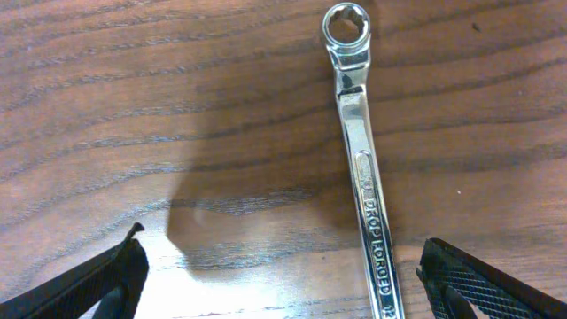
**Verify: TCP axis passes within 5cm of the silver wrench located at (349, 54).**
no

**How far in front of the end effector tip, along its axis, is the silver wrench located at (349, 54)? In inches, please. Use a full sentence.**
Measured along the approach axis, the fingertips are short of the silver wrench located at (349, 54) by 1.2in.

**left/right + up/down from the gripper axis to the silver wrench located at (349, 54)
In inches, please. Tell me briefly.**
Go 0.9in to the right and 2.5in up.

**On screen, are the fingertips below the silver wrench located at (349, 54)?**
Yes.

